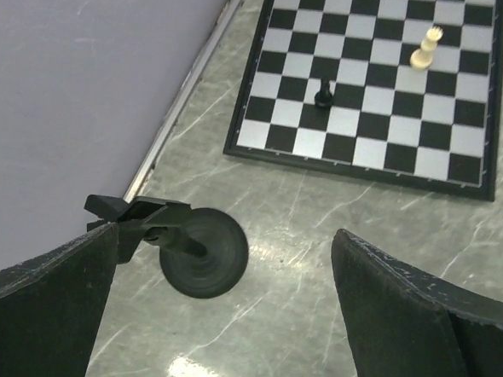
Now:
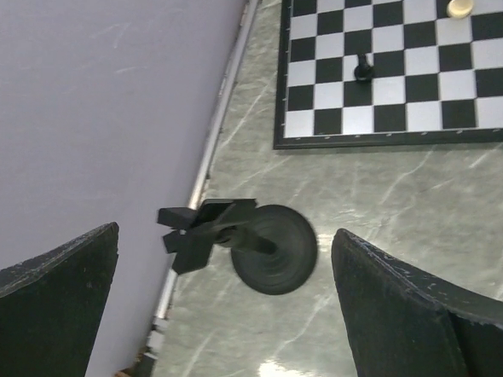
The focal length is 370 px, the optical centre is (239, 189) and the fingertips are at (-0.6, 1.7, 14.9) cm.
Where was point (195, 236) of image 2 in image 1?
[122, 230]
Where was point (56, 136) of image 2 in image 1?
out of view
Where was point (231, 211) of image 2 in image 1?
[162, 212]
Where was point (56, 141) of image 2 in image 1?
out of view
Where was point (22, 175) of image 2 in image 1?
out of view
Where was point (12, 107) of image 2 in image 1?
out of view
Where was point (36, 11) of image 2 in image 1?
out of view
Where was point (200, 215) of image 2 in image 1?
[129, 210]
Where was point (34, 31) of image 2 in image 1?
out of view
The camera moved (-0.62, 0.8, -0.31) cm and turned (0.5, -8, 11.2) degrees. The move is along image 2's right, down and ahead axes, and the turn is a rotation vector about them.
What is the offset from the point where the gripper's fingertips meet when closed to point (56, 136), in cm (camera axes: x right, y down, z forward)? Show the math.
Match in image 1: out of view, so can't triangulate
Depth ~ 32.7 cm
Right of the camera = (x - centre x) * depth / focal length = (56 - 239) * 32.7 / 370 = -16.2 cm
Down from the camera = (y - centre y) * depth / focal length = (136 - 189) * 32.7 / 370 = -4.7 cm
Offset = (right, down, depth) - fingertips = (-16.2, -4.7, 32.7) - (-0.6, 1.7, 14.9) = (-15.6, -6.4, 17.8) cm
Is that point where the fingertips would close? no
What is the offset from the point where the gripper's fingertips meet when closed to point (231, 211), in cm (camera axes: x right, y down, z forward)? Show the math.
Match in image 1: (162, 212)
Lens distortion: small
Without the rotation = (162, 212) rotated by (-0.5, 8, -11.2) degrees = (220, 224)
Shift in y = 224 - 211 = 13 px
Pixels from centre = 224 - 189 = 35 px
Depth = (focal length * move down - pixels from centre * move ahead) / shift = (370 * 0.8 - 35 * (-0.31)) / 13 = (296 - (-10.85)) / 13 = 306.85 / 13 = 23.6 cm
Right of the camera = (x - centre x) * depth / focal length = (231 - 239) * 23.6 / 370 = -0.5 cm
Down from the camera = (y - centre y) * depth / focal length = (211 - 189) * 23.6 / 370 = 1.4 cm
Offset = (right, down, depth) - fingertips = (-0.5, 1.4, 23.6) - (-0.6, 1.7, 14.9) = (0.1, -0.3, 8.7) cm
Is that point where the fingertips would close? no
